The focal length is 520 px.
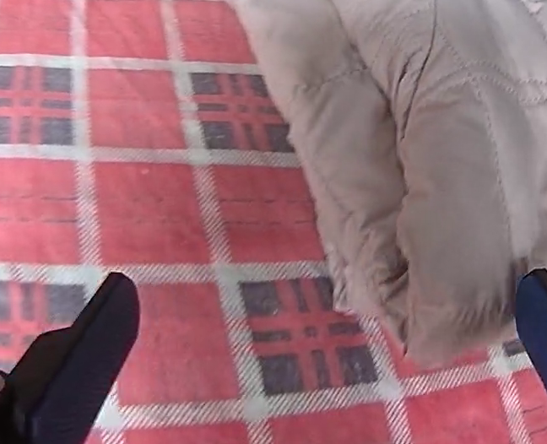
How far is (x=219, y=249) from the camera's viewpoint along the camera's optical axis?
0.625 feet

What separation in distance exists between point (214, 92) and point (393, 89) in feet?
0.34

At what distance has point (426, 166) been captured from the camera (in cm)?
12.3

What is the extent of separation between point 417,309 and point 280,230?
0.290 feet

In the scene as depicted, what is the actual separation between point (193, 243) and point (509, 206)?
11.2 centimetres

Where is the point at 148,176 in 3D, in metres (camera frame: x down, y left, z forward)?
(-0.017, 0.049, 0.199)

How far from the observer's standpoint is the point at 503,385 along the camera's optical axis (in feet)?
0.59

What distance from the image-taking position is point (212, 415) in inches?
6.35

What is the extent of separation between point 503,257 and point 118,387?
0.401ft

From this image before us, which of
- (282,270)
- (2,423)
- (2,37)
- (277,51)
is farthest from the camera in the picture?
(2,37)

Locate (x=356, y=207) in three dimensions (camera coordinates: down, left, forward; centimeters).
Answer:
(-0.4, -2.4, 14.8)

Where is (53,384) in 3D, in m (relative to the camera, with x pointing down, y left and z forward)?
(0.027, 0.035, 0.076)

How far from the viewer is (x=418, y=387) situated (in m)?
0.18

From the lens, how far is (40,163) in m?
0.19

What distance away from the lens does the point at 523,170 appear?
12.4 cm

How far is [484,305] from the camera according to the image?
11.4cm

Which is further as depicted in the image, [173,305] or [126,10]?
[126,10]

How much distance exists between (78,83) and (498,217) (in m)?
0.18

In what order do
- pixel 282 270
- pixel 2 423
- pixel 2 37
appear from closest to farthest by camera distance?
pixel 2 423 < pixel 282 270 < pixel 2 37

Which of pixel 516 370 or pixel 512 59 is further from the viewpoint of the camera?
pixel 516 370

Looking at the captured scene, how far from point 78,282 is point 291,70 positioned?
103mm

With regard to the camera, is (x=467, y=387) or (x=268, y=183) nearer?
(x=467, y=387)

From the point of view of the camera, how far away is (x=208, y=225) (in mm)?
194
